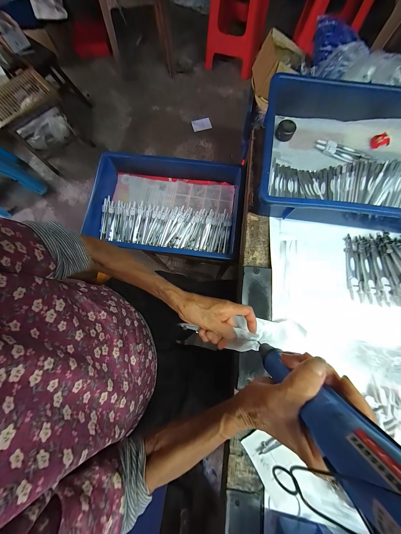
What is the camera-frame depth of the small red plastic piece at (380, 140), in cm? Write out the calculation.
Edges: (369, 145), (390, 138)
Physical size parallel to the image plane ≈ 4.7 cm
Size in the image = √((390 − 369)² + (145 − 138)²) = 22 px
Focal length ≈ 170 px
Distance from the camera = focal length × physical size ÷ size in the image = 170 × 4.7 ÷ 22 = 36.3 cm
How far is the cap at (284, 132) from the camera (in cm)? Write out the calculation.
Edges: (290, 119), (279, 141)
Physical size parallel to the image plane ≈ 5.3 cm
Size in the image = √((290 − 279)² + (141 − 119)²) = 25 px
Distance from the camera = focal length × physical size ÷ size in the image = 170 × 5.3 ÷ 25 = 36.0 cm
